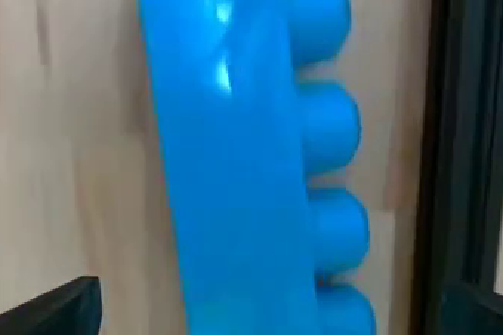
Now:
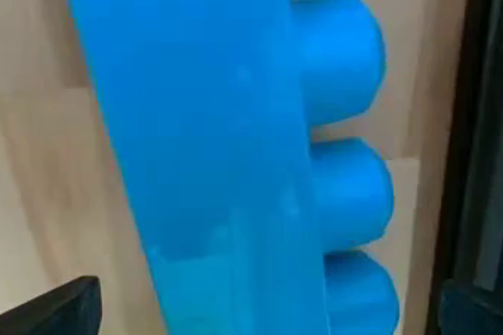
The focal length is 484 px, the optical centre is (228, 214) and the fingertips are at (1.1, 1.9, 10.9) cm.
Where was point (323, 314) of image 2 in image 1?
[312, 324]
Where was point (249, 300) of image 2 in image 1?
[254, 304]
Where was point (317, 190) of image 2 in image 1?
[310, 223]
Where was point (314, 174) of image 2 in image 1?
[308, 211]
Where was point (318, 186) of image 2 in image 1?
[311, 221]
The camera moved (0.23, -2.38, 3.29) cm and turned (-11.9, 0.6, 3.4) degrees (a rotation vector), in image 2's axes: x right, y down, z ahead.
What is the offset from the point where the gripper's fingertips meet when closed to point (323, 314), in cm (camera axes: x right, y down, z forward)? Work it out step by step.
In image 1: (312, 324)
Lens distortion: small
With the camera's turn undone = (312, 324) rotated by (11.9, -0.6, -3.4) degrees = (308, 217)
Disparity in y = 217 - 314 = -97 px
Pixels from centre = 217 - 214 = 3 px
Depth = (focal length * move down - pixels from centre * move ahead) / disparity = (484 * (-2.38) - 3 * 3.29) / (-97) = (-1151.92 - 9.87) / (-97) = -1161.79 / (-97) = 12.0 cm
Right of the camera = (x - centre x) * depth / focal length = (323 - 228) * 12.0 / 484 = 2.4 cm
Down from the camera = (y - centre y) * depth / focal length = (314 - 214) * 12.0 / 484 = 2.5 cm
Offset = (right, down, depth) - fingertips = (2.4, 2.5, 12.0) - (1.1, 1.9, 10.9) = (1.3, 0.6, 1.1) cm
If I closed now, would that point be between the fingertips? maybe
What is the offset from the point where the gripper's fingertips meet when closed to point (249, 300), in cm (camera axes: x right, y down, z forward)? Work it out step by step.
In image 1: (254, 304)
Lens distortion: small
With the camera's turn undone = (254, 304) rotated by (11.9, -0.6, -3.4) degrees = (251, 201)
Disparity in y = 201 - 300 = -99 px
Pixels from centre = 201 - 214 = -13 px
Depth = (focal length * move down - pixels from centre * move ahead) / disparity = (484 * (-2.38) - (-13) * 3.29) / (-99) = (-1151.92 - (-42.77)) / (-99) = -1109.15 / (-99) = 11.2 cm
Right of the camera = (x - centre x) * depth / focal length = (249 - 228) * 11.2 / 484 = 0.5 cm
Down from the camera = (y - centre y) * depth / focal length = (300 - 214) * 11.2 / 484 = 2.0 cm
Offset = (right, down, depth) - fingertips = (0.5, 2.0, 11.2) - (1.1, 1.9, 10.9) = (-0.6, 0.1, 0.3) cm
If I closed now, would that point be between the fingertips? yes
